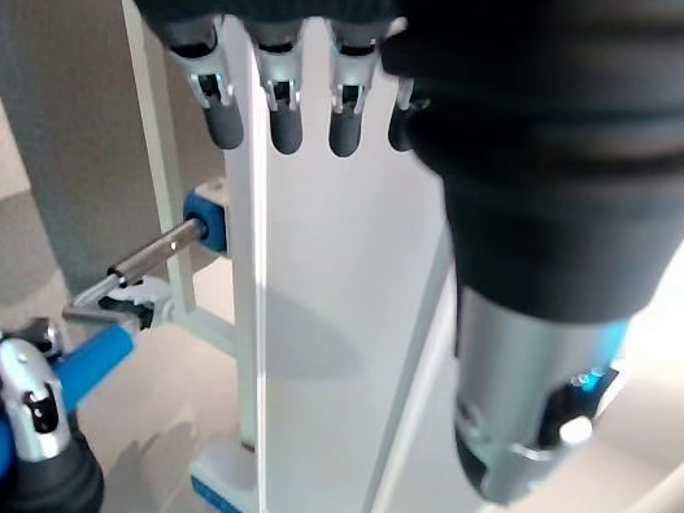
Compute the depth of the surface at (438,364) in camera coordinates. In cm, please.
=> about 21.9 centimeters
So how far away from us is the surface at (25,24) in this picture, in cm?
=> about 48.7 centimeters
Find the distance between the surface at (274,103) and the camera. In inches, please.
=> about 6.2 inches
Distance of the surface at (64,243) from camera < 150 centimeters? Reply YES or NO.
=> YES
